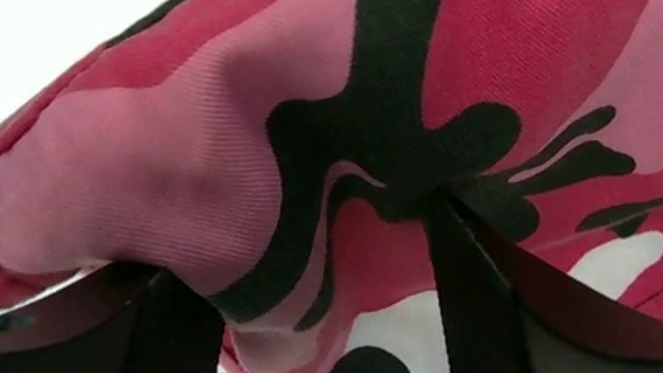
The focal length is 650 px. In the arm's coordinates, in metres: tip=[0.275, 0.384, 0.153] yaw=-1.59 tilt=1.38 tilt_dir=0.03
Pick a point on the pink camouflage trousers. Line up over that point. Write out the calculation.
Pink camouflage trousers: pixel (573, 15)
Spot straight below the gripper: (335, 204)
Error right in the image ≈ 0.054 m
Error up in the image ≈ 0.021 m
Image right, in the arm's axes = (cos(yaw), sin(yaw)) = (cos(-1.59), sin(-1.59)) = (-0.019, -1.000)
Image up, in the arm's axes = (-sin(yaw), cos(yaw)) = (1.000, -0.019)
Move = error right · image right + error up · image up = 0.054 · (-0.019, -1.000) + 0.021 · (1.000, -0.019) = (0.020, -0.054) m
Goal = tip + move = (0.275, 0.384) + (0.020, -0.054) = (0.295, 0.330) m
Length of the move = √(0.020² + (-0.054)²) = 0.058 m
Lined up before the move (within 0.02 m)? 0.058 ≥ 0.02, so no
